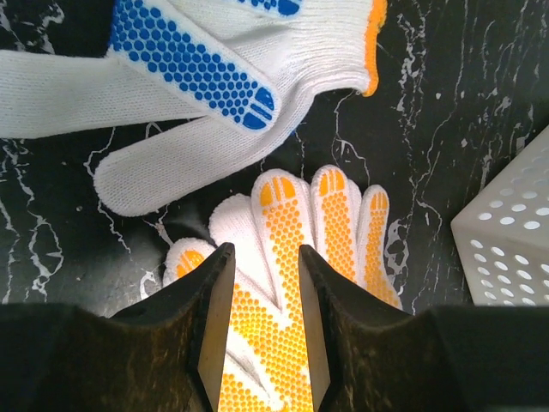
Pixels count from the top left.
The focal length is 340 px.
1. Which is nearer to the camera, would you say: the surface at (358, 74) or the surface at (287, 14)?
the surface at (287, 14)
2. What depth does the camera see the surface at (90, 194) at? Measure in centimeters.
15 cm
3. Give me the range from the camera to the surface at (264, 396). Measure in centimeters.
19 cm
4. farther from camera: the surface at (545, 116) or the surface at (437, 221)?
the surface at (545, 116)
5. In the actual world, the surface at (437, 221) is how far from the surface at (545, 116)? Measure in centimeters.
16 cm
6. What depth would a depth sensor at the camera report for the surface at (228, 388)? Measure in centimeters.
18 cm
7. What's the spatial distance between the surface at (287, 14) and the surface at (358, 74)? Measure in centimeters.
5 cm
